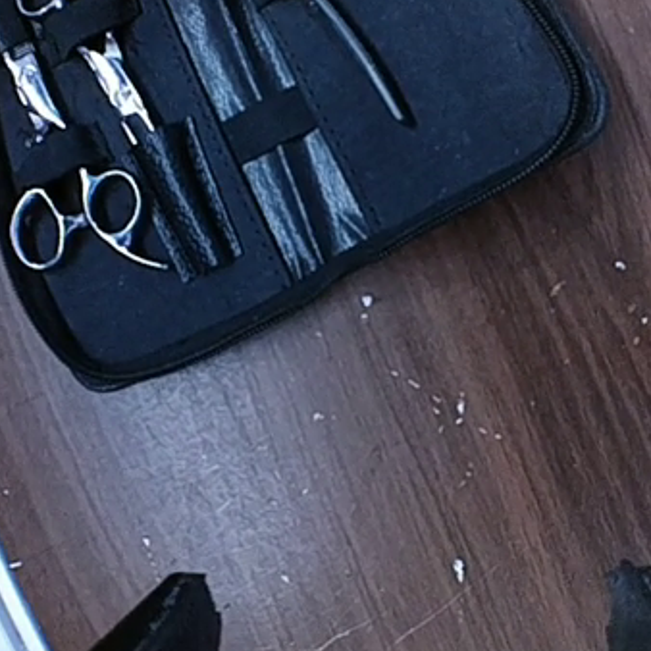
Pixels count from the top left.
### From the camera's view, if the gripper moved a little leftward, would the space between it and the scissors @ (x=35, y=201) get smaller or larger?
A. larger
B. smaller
B. smaller

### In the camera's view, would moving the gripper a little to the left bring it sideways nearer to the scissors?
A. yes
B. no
A. yes

